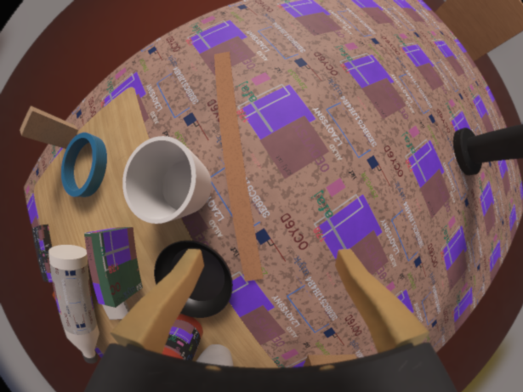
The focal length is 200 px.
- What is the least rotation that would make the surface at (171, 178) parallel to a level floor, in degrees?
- 0°
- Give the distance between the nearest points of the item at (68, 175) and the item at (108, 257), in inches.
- 2.6 inches
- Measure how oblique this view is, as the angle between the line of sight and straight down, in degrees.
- 2°
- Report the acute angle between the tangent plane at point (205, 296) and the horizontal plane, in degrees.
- 2°
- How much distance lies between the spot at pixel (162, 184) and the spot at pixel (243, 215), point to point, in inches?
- 4.1 inches
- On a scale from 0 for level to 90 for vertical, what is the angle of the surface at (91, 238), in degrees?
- 1°
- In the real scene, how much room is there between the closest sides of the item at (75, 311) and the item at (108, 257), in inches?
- 2.2 inches
